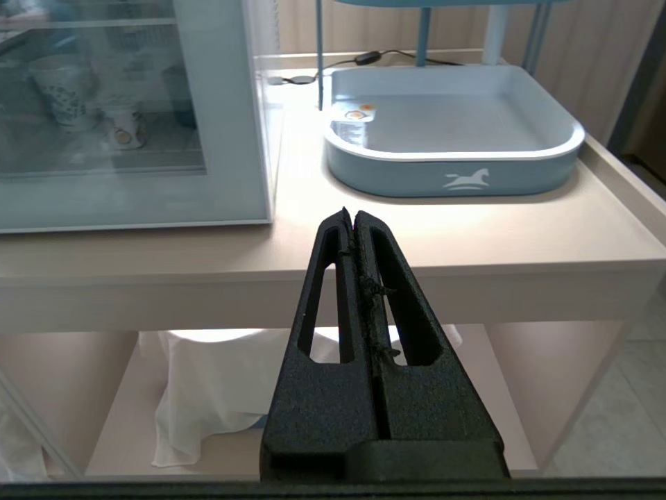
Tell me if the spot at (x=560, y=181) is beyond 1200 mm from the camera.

No

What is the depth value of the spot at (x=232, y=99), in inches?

16.7 in or so.

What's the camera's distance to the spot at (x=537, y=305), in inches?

Its depth is about 20.8 in.

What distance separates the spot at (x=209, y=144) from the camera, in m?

Close to 0.452 m.

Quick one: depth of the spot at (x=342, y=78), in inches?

Depth: 31.8 in.

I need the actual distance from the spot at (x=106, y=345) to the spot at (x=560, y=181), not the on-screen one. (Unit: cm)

Around 83.6 cm, point to point.

